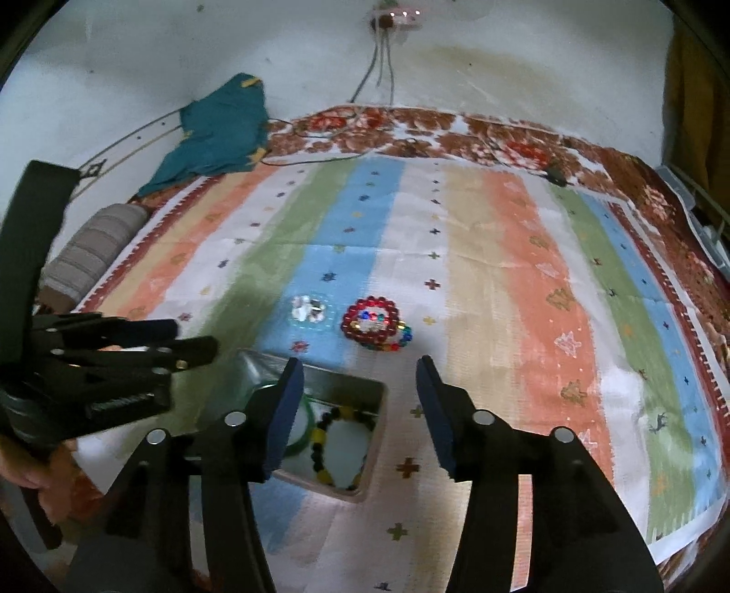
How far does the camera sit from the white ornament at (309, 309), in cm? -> Approx. 34.7 cm.
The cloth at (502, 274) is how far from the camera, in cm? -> Approx. 36.1 cm.
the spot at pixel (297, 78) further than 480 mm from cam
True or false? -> True.
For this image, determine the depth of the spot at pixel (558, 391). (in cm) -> Approx. 24.4 cm.
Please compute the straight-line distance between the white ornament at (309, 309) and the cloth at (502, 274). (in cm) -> Approx. 26.7 cm.
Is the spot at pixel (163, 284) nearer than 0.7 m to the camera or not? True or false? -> True.
